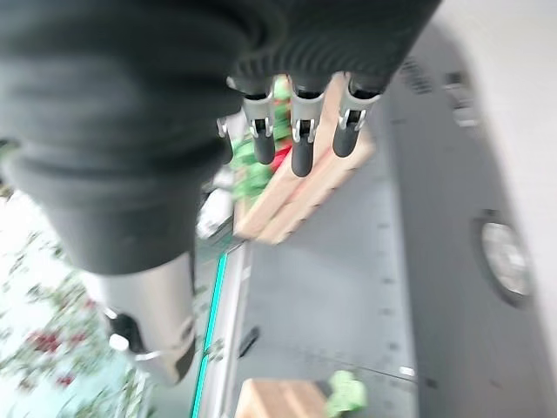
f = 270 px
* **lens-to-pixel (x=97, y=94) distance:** 0.04 metres
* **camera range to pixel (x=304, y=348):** 0.56 metres
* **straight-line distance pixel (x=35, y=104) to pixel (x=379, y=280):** 0.45 metres
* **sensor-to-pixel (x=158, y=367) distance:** 0.08 metres
